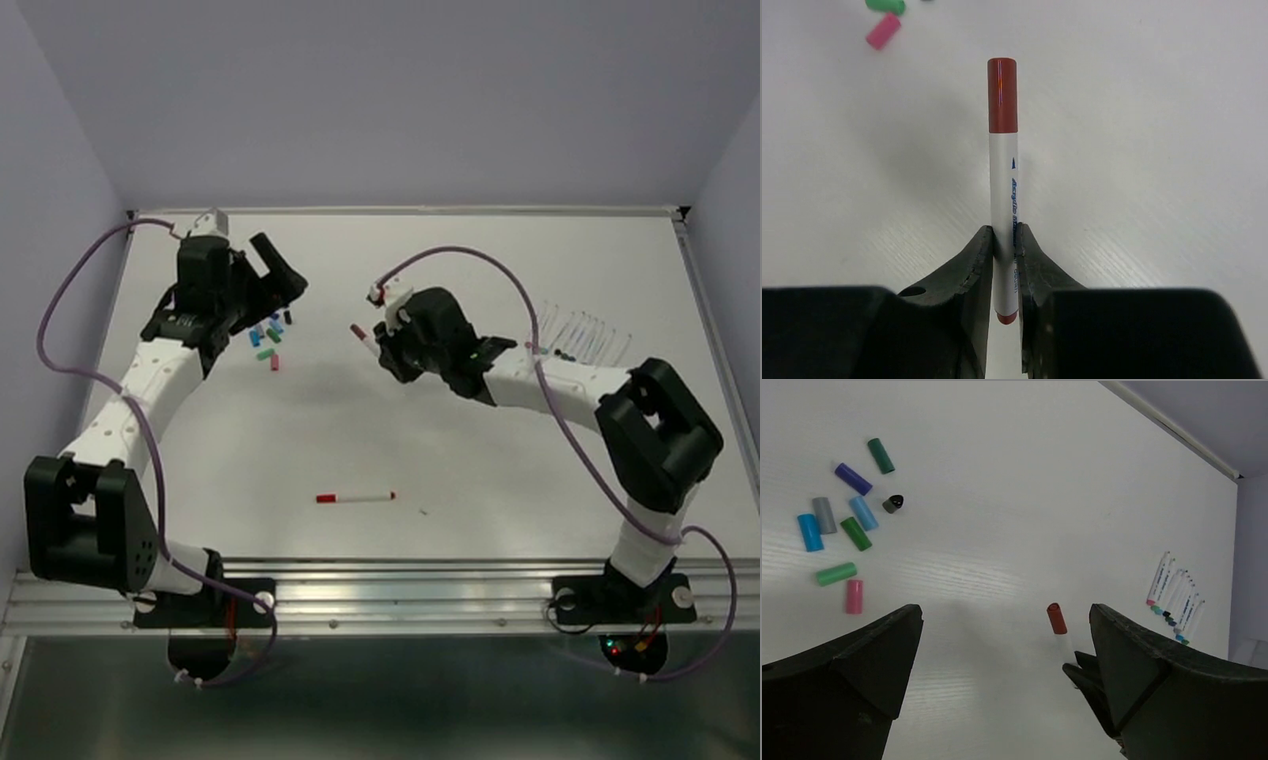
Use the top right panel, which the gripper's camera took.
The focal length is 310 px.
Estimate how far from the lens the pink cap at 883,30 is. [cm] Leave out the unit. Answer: 24.4
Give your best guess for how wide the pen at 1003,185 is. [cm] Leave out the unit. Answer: 1.2
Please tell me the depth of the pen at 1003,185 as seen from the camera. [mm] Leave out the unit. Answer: 133
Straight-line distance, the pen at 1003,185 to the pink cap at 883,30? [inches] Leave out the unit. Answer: 7.7
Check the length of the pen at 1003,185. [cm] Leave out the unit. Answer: 12.0
